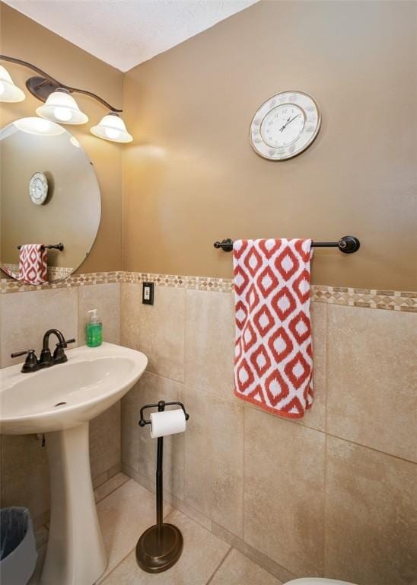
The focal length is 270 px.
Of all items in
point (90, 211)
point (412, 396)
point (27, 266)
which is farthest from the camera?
point (90, 211)

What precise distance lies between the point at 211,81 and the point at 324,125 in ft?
2.00

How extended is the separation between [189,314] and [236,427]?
0.55m

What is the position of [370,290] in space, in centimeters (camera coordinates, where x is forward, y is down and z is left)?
(89, -1, -53)

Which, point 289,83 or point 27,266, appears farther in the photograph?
point 27,266

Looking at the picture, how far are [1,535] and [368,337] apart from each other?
5.37ft

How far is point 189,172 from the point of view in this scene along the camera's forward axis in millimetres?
1314

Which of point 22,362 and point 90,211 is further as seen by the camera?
point 90,211

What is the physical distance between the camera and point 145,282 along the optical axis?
151 cm

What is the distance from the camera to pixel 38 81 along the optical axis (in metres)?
1.22

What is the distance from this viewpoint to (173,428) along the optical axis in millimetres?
1188

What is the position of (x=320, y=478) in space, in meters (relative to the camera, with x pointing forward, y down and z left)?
(1.01, 0.69, -0.41)

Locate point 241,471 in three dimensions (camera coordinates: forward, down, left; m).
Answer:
(1.21, 0.79, -0.15)

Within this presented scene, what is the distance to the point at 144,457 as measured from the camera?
5.18 ft

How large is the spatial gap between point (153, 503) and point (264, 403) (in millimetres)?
1024

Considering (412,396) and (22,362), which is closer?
(412,396)

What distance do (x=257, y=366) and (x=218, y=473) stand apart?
2.08 ft

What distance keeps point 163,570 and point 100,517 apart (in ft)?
1.46

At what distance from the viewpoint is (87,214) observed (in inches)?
57.0

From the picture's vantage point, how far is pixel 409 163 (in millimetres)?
823

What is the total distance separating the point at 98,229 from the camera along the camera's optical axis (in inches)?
59.3

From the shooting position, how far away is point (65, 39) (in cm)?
132

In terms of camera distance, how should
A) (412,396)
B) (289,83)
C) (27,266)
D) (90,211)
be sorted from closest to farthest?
(412,396)
(289,83)
(27,266)
(90,211)
